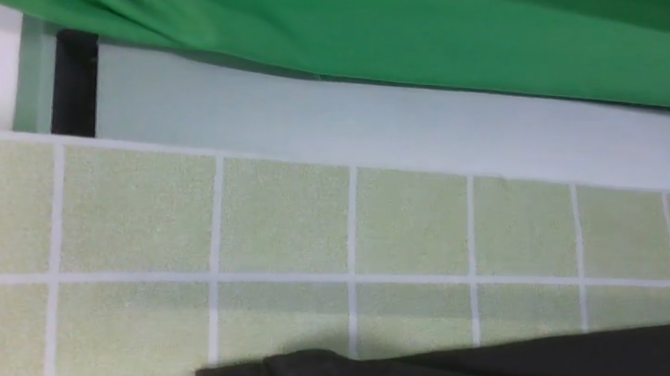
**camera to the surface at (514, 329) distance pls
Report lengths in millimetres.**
About 299mm

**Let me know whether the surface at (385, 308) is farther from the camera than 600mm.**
No

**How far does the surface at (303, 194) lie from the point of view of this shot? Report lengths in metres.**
About 0.279m

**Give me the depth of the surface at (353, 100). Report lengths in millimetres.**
About 298mm

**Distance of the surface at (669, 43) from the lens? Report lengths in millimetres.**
About 341mm

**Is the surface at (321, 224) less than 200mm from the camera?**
No

